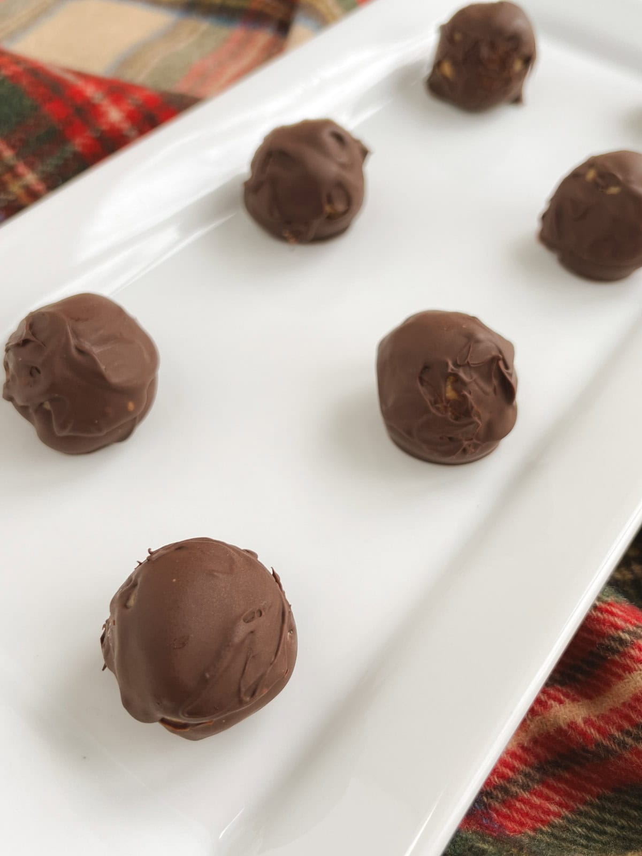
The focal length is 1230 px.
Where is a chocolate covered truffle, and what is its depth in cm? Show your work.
Pixel: (199, 637)
Opposite edges: (153, 721), (247, 550)
Size in the image = √((247 - 153)² + (721 - 550)²) = 195 px
Physical size ≈ 3.1 cm
Depth = focal length × physical size / size in the image = 1230 × 3.1 / 195 = 19.6 cm
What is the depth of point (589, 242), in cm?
25.6
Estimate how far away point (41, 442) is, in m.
0.234
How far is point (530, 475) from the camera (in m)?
0.235
